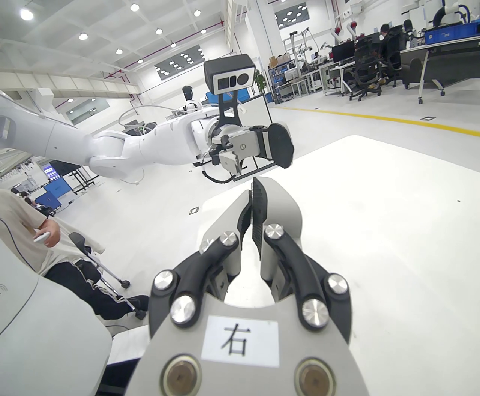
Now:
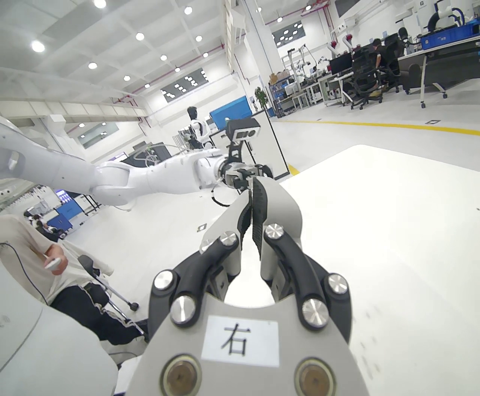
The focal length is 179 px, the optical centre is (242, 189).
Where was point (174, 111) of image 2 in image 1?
[168, 90]
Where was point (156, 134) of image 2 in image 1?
[148, 113]
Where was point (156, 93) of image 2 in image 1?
[150, 70]
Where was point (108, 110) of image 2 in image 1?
[98, 85]
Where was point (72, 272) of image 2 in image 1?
[63, 248]
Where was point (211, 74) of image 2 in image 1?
[208, 52]
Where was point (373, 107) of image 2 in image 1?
[371, 100]
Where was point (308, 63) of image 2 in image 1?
[310, 48]
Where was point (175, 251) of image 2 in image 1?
[167, 232]
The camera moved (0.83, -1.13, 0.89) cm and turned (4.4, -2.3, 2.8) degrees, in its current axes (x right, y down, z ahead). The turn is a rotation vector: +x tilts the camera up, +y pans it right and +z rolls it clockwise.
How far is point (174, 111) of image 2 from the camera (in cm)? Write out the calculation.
Same point in image 1: (168, 90)
Lens distortion: small
With the camera's turn undone = (168, 90) rotated by (-4.4, 2.3, -2.8) degrees = (175, 112)
Shift in x = 175 − 174 = 1 px, too small to triangulate
Depth ≈ 607.9 cm
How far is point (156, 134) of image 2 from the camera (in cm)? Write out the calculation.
Same point in image 1: (148, 113)
Lens distortion: small
With the camera's turn undone = (148, 113) rotated by (-4.4, 2.3, -2.8) degrees = (156, 134)
Shift in x = 156 − 156 = 0 px, too small to triangulate
Depth ≈ 620.0 cm
